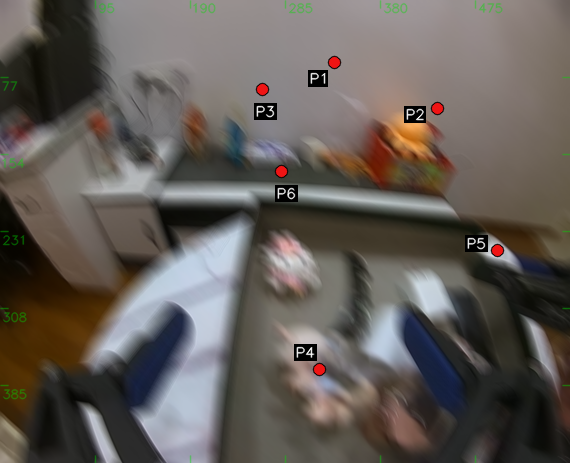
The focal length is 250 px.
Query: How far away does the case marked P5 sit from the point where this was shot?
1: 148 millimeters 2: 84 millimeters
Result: 1
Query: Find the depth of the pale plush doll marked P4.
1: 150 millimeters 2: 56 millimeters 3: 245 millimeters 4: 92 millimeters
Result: 1
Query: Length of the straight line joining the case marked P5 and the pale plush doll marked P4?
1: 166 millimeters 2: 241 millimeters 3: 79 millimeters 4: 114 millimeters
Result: 1
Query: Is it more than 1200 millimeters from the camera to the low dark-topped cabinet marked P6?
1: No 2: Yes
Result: 1
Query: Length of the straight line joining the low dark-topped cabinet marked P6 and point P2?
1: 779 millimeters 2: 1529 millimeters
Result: 1
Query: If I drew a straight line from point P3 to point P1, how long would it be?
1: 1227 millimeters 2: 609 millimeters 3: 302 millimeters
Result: 3
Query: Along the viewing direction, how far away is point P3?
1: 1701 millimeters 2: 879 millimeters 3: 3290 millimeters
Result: 2
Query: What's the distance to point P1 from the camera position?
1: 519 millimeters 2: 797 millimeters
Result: 2
